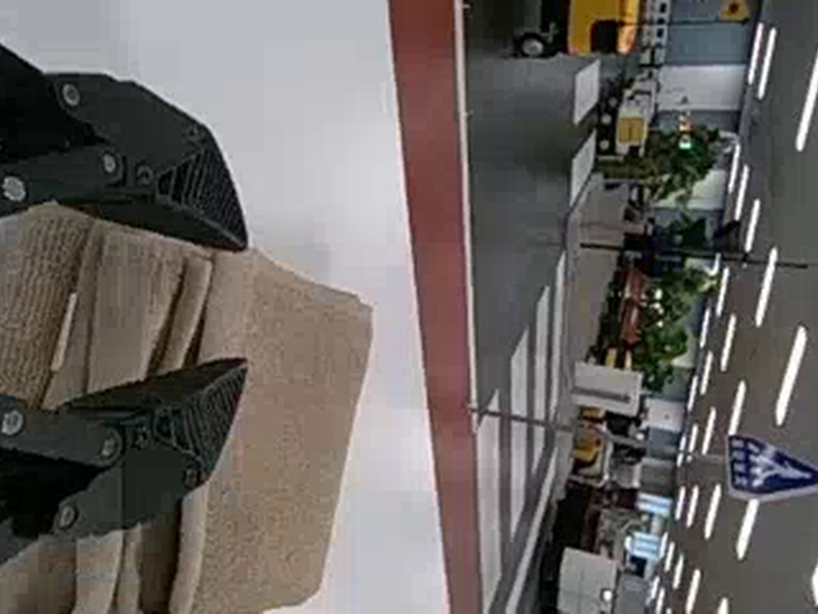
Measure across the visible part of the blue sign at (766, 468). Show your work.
Physical size ≈ 45.6 cm
Opposite edges: (729, 468), (814, 468)
Apparent size = 814 - 729 = 85 px
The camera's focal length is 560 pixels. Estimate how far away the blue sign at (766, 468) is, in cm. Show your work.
Distance from the camera = focal length · physical size / apparent size = 560 · 45.6 / 85 = 300.4 cm
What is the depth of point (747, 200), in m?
10.764
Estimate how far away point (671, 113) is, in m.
13.414
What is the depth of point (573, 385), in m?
7.800
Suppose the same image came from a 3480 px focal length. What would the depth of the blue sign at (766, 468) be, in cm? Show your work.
Distance from the camera = focal length · physical size / apparent size = 3480 · 45.6 / 85 = 1866.9 cm
